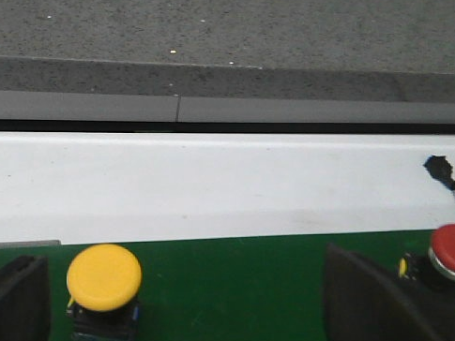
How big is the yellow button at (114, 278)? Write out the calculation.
Real size ≈ 3.7 cm
Endpoints: (67, 278), (141, 278)
Apparent size = 141 − 67 = 74 px
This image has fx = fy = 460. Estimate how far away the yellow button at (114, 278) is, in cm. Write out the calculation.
Depth = focal length × real size ÷ apparent size = 460 × 3.7 ÷ 74 = 23.0 cm
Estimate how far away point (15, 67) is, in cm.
43.8
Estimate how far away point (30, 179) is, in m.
0.457
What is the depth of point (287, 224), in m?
0.451
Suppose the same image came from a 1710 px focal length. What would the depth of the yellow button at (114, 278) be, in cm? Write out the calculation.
Depth = focal length × real size ÷ apparent size = 1710 × 3.7 ÷ 74 = 85.5 cm
